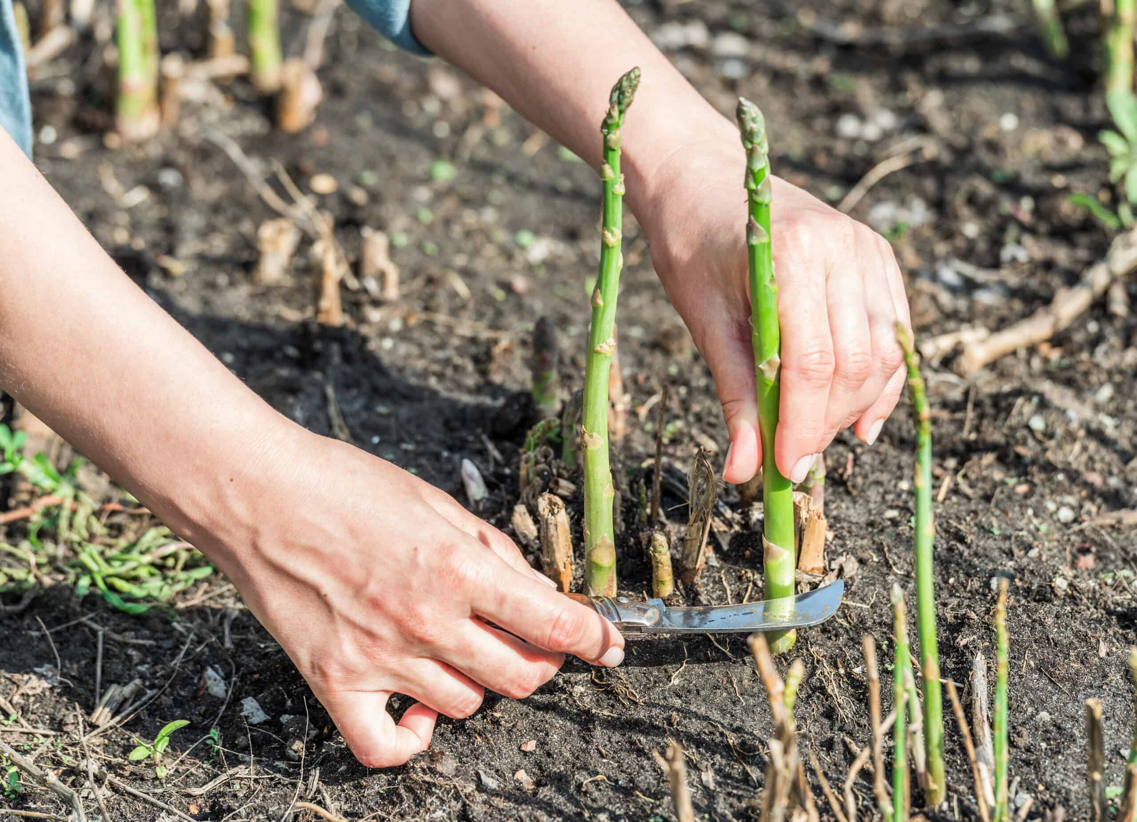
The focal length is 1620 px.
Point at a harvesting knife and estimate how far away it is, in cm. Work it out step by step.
Position in the image: (719, 614)
Opposite edges: (573, 598), (839, 605)
Size in the image = sqrt((839 - 573)**2 + (605 - 598)**2) = 266 px
Actual size ~ 10.7 cm
Depth = focal length * actual size / size in the image = 1620 * 10.7 / 266 = 65.2 cm
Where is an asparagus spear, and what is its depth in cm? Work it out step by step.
Position in the image: (769, 361)
Opposite edges: (750, 102), (782, 653)
Size in the image = sqrt((782 - 750)**2 + (653 - 102)**2) = 552 px
Actual size ~ 20.6 cm
Depth = focal length * actual size / size in the image = 1620 * 20.6 / 552 = 60.5 cm
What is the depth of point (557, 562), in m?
0.677
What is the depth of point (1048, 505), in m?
0.767
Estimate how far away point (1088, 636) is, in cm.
68.4
